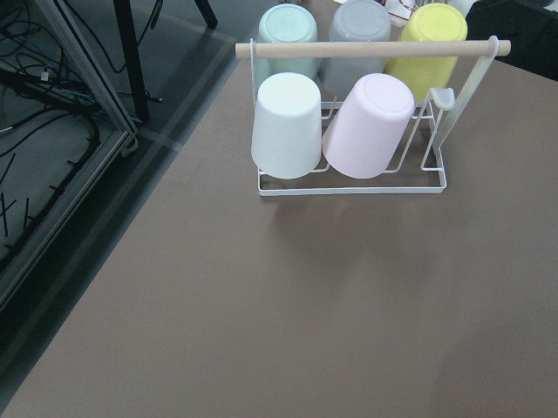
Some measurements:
Quick one: depth of the spot at <520, 331>?
a. 17 inches
b. 9 inches

a. 17 inches

Using depth, how far is the spot at <374, 373> from the spot at <534, 373>?
a. 3 inches
b. 12 inches
c. 7 inches

c. 7 inches

how far apart the spot at <3, 323> and the spot at <520, 331>
a. 56 inches
b. 38 inches

a. 56 inches

How much farther than the spot at <359, 14> is the spot at <3, 323> from the camera?
a. 74 inches
b. 34 inches
c. 8 inches
d. 16 inches

b. 34 inches

camera to the spot at <207, 168> longer than camera to the spot at <509, 337>?
a. No
b. Yes

b. Yes

